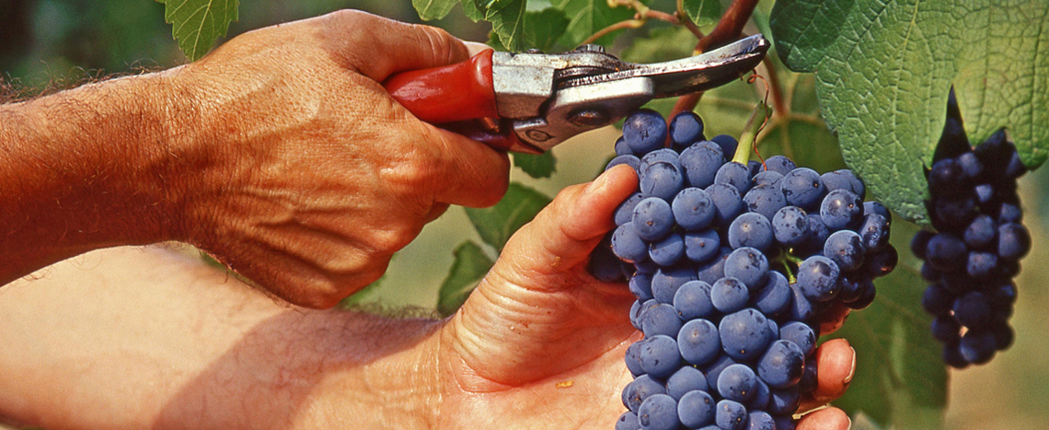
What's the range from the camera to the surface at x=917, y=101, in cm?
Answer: roughly 39.1 centimetres
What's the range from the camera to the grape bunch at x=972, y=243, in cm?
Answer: roughly 45.1 centimetres
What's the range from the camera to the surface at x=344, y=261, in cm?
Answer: roughly 49.4 centimetres
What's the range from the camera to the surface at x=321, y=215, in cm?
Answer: roughly 48.0 centimetres
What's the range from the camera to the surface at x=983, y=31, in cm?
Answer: roughly 37.8 centimetres
